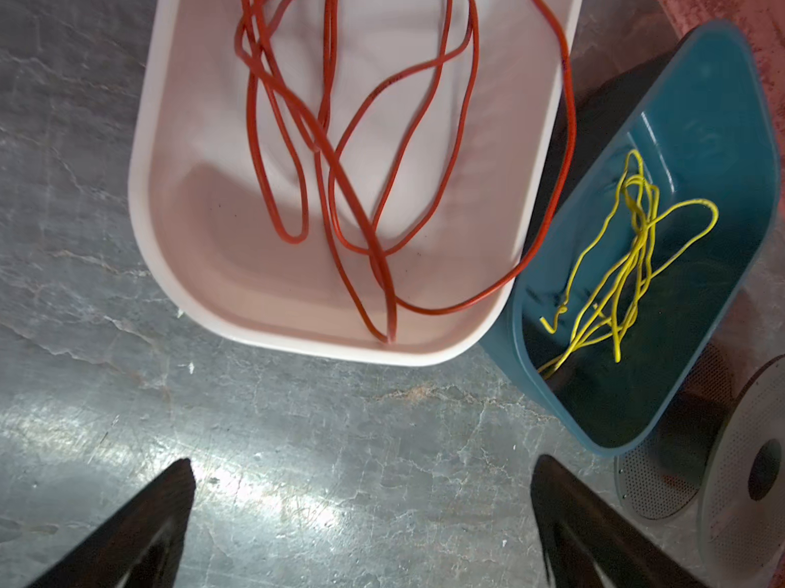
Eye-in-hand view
Operator: how far to strafe and how far to raise or lower to aim at the blue tray at (722, 139)
Robot: 27.3 centimetres to the right and 6.2 centimetres up
Operator: how far forward must the claw go to be level with the blue tray at (722, 139)
Robot: Approx. 20.8 centimetres
